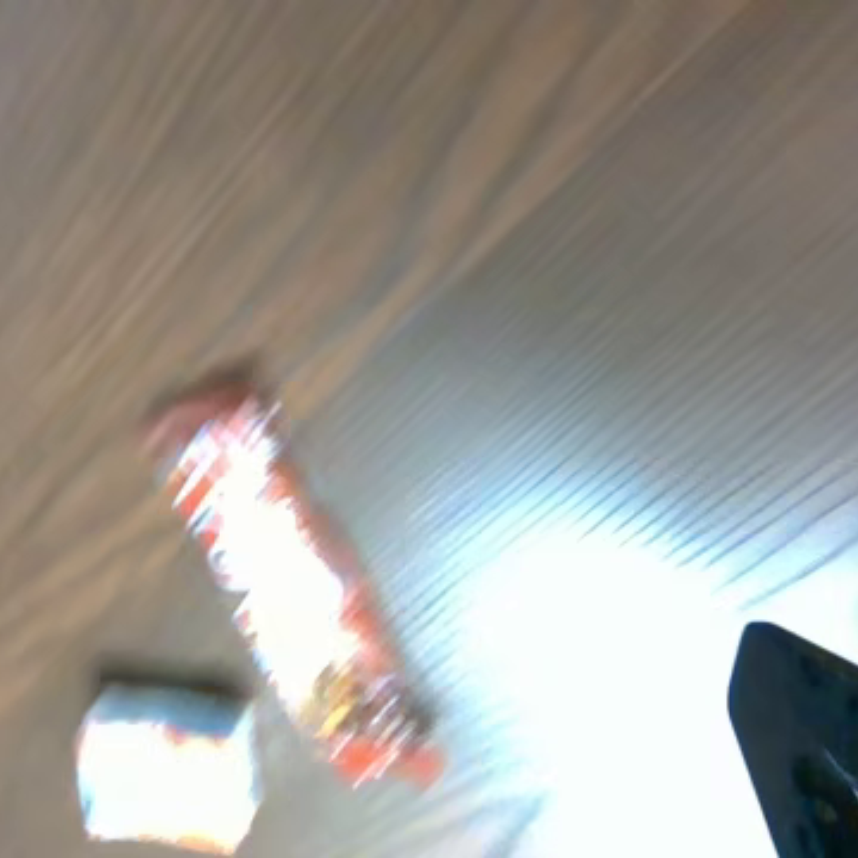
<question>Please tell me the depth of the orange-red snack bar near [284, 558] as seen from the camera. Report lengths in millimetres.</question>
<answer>322 millimetres.</answer>
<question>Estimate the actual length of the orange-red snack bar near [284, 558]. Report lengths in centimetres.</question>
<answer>18.3 centimetres.</answer>
